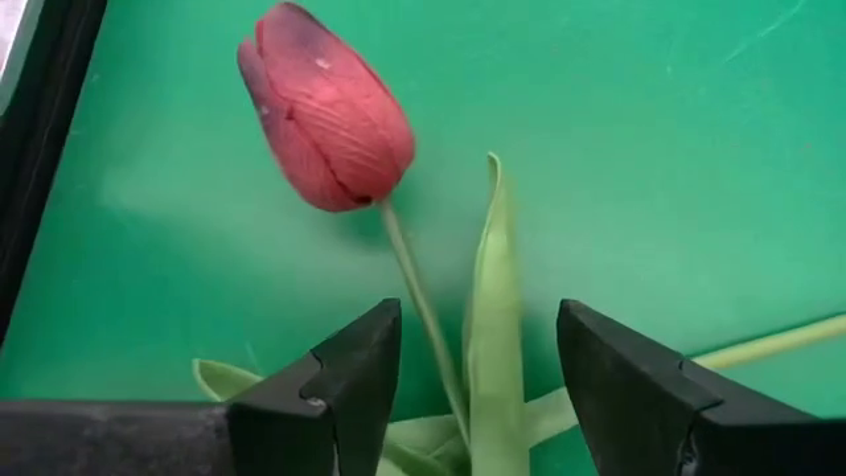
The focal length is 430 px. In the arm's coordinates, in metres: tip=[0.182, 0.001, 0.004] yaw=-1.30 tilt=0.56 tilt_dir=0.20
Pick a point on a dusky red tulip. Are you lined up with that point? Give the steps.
Dusky red tulip: pixel (324, 126)
Going straight down, the gripper lands at: (459, 318)
Offset right in the image ~ -0.032 m
Offset up in the image ~ 0.039 m
Image right, in the arm's axes = (cos(yaw), sin(yaw)) = (cos(-1.30), sin(-1.30)) = (0.267, -0.964)
Image up, in the arm's axes = (-sin(yaw), cos(yaw)) = (0.964, 0.267)
Move = offset right * image right + offset up * image up = -0.032 * (0.267, -0.964) + 0.039 * (0.964, 0.267) = (0.029, 0.041) m
Target = tip + move = (0.182, 0.001) + (0.029, 0.041) = (0.211, 0.042) m
Distance to move = sqrt(0.029**2 + 0.041**2) = 0.050 m
Lined up (within 0.02 m)? 0.050 >= 0.02, so no
